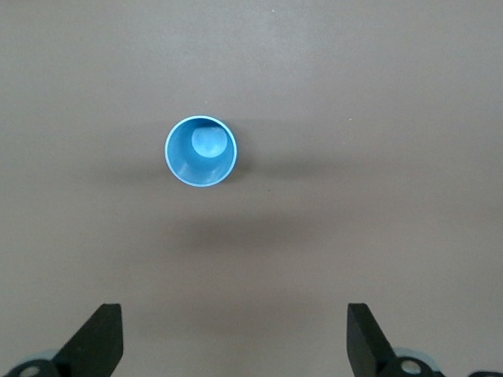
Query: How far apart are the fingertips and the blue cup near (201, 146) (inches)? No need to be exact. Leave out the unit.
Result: 15
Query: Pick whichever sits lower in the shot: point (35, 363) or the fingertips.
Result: point (35, 363)
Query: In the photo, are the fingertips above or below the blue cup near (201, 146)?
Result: below
